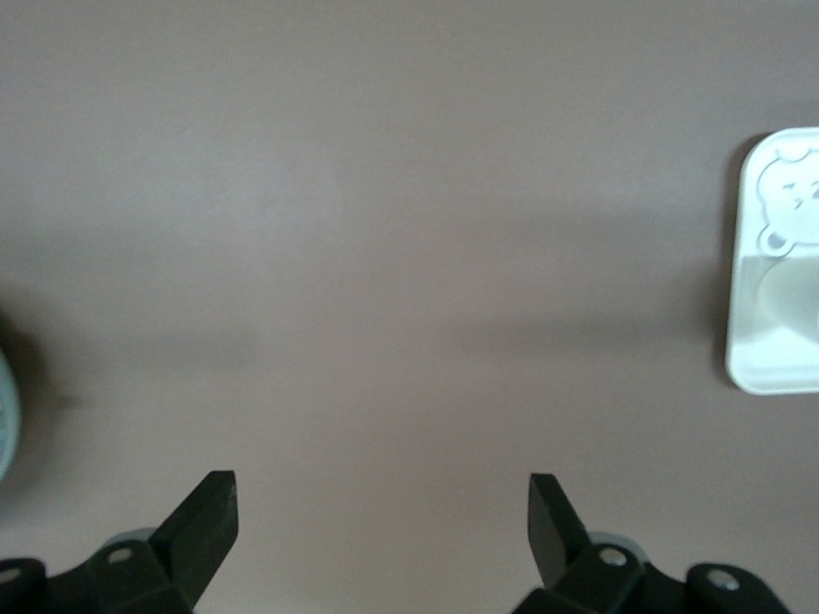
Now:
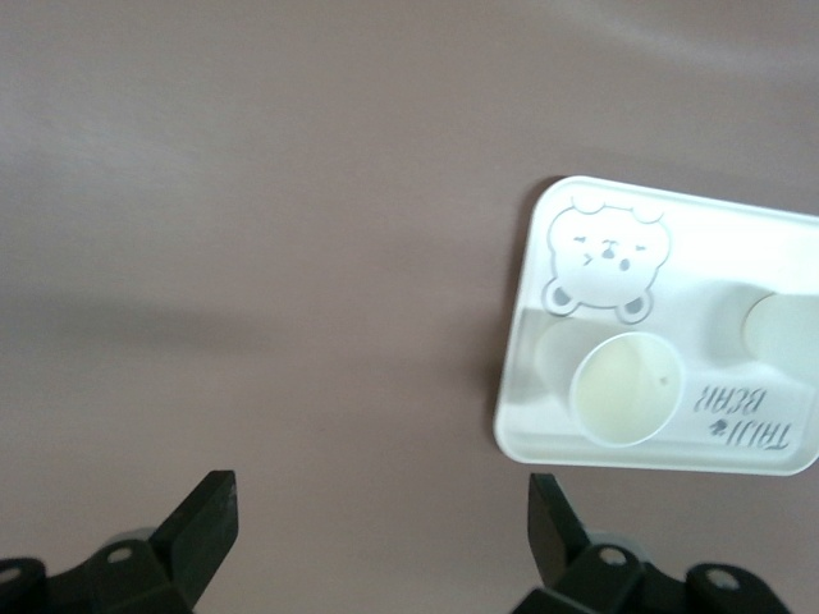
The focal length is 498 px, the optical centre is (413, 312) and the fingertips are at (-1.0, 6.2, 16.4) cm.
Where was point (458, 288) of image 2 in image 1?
[679, 249]
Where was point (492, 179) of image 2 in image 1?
[699, 149]
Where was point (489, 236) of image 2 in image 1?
[700, 198]
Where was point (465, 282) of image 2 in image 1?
[684, 242]
